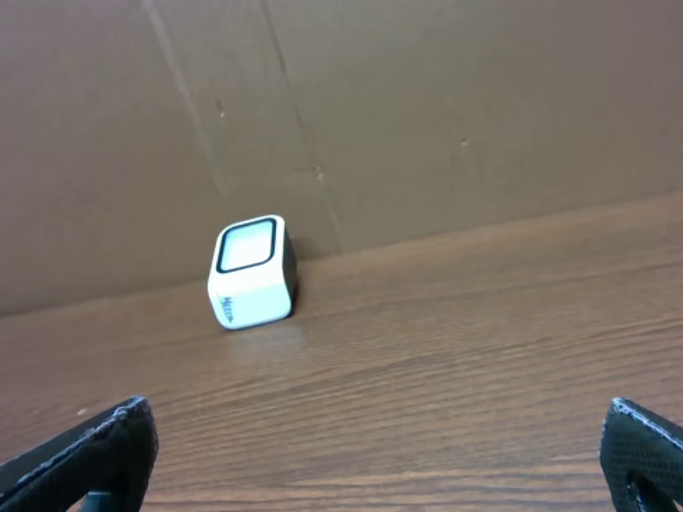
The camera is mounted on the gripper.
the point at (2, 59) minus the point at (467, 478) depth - 13.8 inches
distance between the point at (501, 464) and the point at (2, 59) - 29.8 inches
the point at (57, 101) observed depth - 25.5 inches
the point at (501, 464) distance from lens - 11.2 inches
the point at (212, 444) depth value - 15.1 inches
